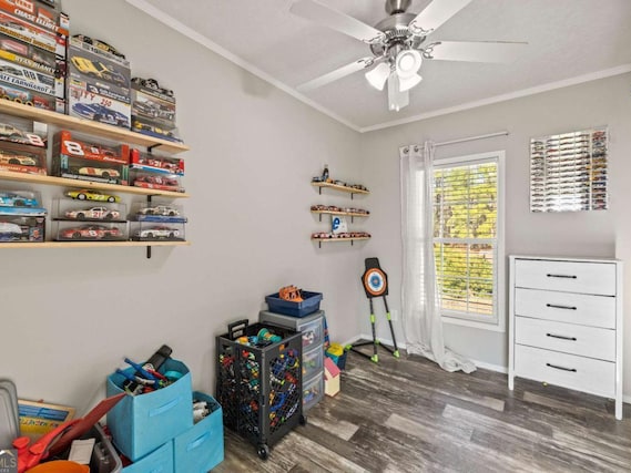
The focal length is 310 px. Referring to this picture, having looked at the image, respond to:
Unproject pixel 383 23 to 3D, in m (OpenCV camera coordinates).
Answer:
(0.32, -1.03, 1.52)

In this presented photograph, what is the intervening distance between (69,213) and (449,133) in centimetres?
320

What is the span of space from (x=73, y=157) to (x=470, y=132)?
3180 mm

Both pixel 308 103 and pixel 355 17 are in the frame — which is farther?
pixel 308 103

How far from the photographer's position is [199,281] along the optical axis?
1970mm

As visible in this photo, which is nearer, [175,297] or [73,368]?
[73,368]

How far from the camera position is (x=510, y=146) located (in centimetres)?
289

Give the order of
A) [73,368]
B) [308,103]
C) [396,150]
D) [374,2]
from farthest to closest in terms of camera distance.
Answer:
1. [396,150]
2. [308,103]
3. [374,2]
4. [73,368]

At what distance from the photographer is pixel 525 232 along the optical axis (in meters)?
2.83

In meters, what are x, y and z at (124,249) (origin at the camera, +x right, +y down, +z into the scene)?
(-1.03, 0.07, 1.61)

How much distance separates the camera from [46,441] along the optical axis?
1.13 m

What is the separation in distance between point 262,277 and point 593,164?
278 centimetres

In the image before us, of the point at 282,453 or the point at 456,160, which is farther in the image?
the point at 456,160

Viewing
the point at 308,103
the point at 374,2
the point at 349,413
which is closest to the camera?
the point at 374,2

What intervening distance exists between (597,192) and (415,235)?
4.69 ft

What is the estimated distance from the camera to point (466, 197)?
3117 mm

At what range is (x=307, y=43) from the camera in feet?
6.70

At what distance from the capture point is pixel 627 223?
2.45 metres

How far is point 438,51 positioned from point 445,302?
2.45 m

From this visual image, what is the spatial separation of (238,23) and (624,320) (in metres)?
3.47

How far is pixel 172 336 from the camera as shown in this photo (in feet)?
5.99

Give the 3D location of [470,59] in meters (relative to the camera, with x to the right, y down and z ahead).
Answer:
(0.77, -0.88, 1.57)

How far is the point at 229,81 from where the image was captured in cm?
215
